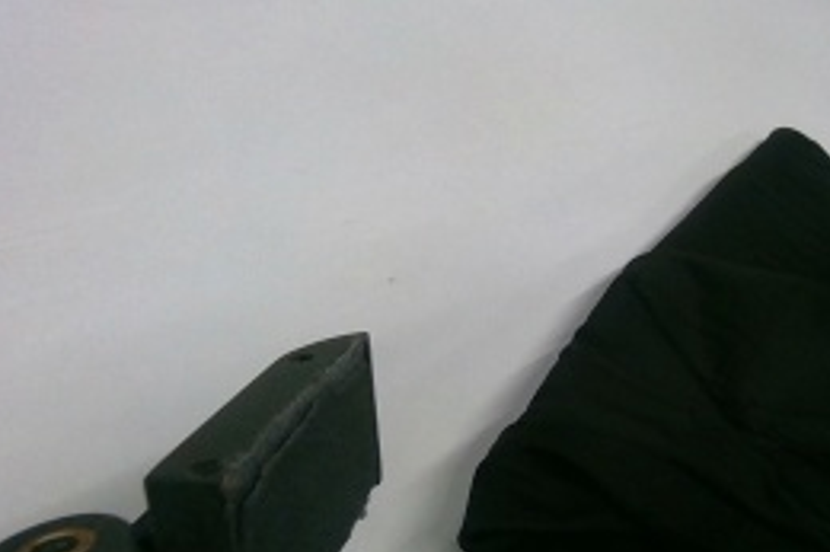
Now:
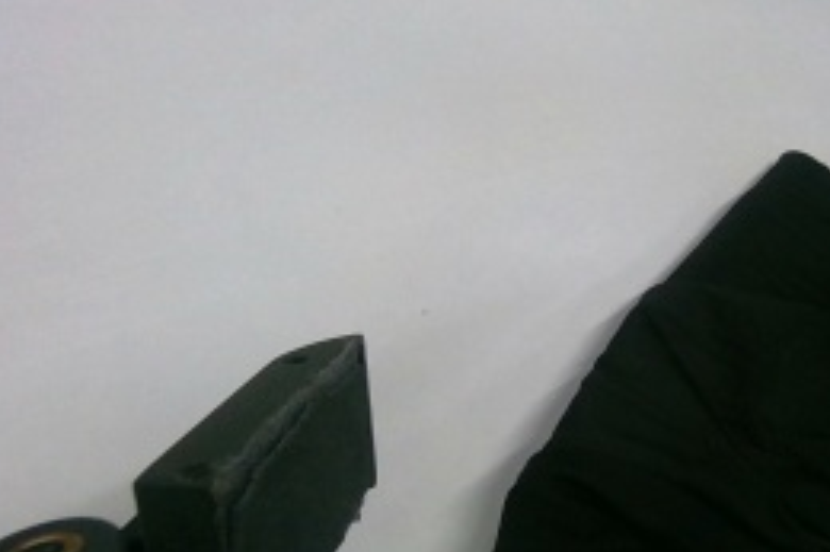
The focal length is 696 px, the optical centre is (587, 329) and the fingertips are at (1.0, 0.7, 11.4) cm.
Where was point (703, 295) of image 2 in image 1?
[690, 265]
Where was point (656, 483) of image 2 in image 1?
[638, 458]
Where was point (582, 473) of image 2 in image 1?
[560, 446]
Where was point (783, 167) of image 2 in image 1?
[773, 144]
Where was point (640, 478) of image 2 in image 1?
[621, 453]
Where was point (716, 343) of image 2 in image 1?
[703, 315]
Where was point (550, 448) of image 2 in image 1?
[525, 420]
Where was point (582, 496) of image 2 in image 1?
[559, 470]
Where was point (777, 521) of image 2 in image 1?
[766, 500]
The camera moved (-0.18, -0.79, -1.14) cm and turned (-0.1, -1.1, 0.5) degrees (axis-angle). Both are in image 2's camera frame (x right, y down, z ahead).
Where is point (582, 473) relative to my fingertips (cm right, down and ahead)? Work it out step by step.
Same point in image 1: (560, 446)
Lens distortion: small
Corrected for the turn = (560, 446) rotated by (0.1, 1.1, -0.5) degrees = (574, 445)
Shift in y = 445 - 473 = -28 px
Pixels from centre = 445 - 329 = 116 px
Depth = (focal length * move down - pixels from centre * move ahead) / shift = (696 * (-0.79) - 116 * (-1.14)) / (-28) = (-549.84 - (-132.24)) / (-28) = -417.6 / (-28) = 14.9 cm
Right of the camera = (x - centre x) * depth / focal length = (582 - 587) * 14.9 / 696 = -0.1 cm
Down from the camera = (y - centre y) * depth / focal length = (473 - 329) * 14.9 / 696 = 3.1 cm
Offset = (right, down, depth) - fingertips = (-0.1, 3.1, 14.9) - (1.0, 0.7, 11.4) = (-1.1, 2.4, 3.5) cm
If I closed now, would that point be between the fingertips? no
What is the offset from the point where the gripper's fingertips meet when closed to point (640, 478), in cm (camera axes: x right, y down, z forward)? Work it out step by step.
Same point in image 1: (621, 453)
Lens distortion: small
Corrected for the turn = (621, 453) rotated by (0.1, 1.1, -0.5) degrees = (635, 452)
Shift in y = 452 - 478 = -26 px
Pixels from centre = 452 - 329 = 123 px
Depth = (focal length * move down - pixels from centre * move ahead) / shift = (696 * (-0.79) - 123 * (-1.14)) / (-26) = (-549.84 - (-140.22)) / (-26) = -409.62 / (-26) = 15.8 cm
Right of the camera = (x - centre x) * depth / focal length = (640 - 587) * 15.8 / 696 = 1.2 cm
Down from the camera = (y - centre y) * depth / focal length = (478 - 329) * 15.8 / 696 = 3.4 cm
Offset = (right, down, depth) - fingertips = (1.2, 3.4, 15.8) - (1.0, 0.7, 11.4) = (0.2, 2.7, 4.4) cm
If I closed now, would that point be between the fingertips? no
